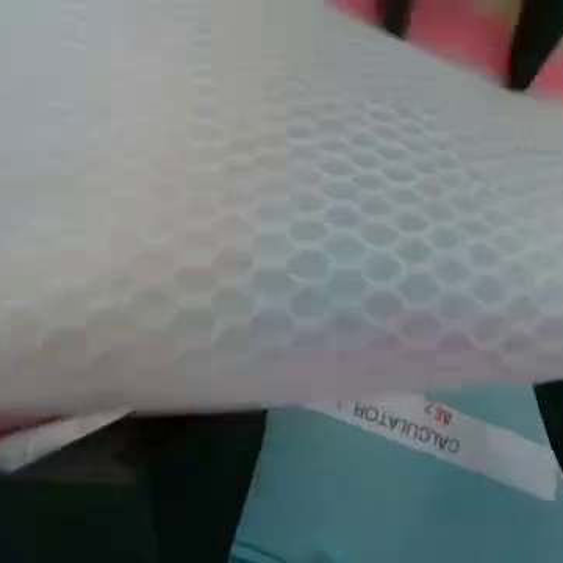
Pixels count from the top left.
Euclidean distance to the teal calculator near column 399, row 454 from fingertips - 2in
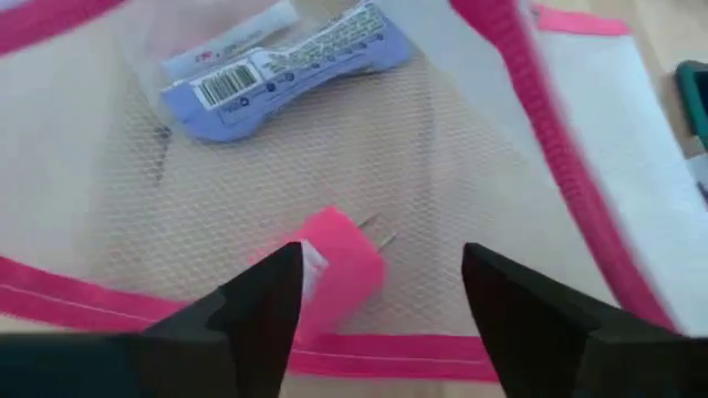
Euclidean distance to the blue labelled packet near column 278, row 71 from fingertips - 4in
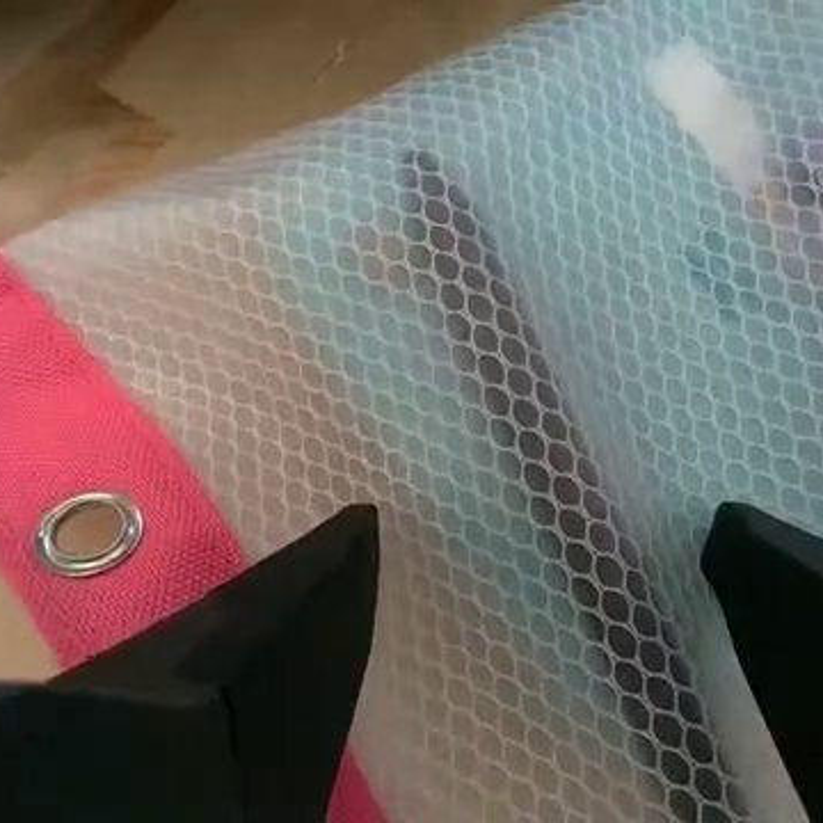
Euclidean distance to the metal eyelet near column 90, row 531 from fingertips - 3in
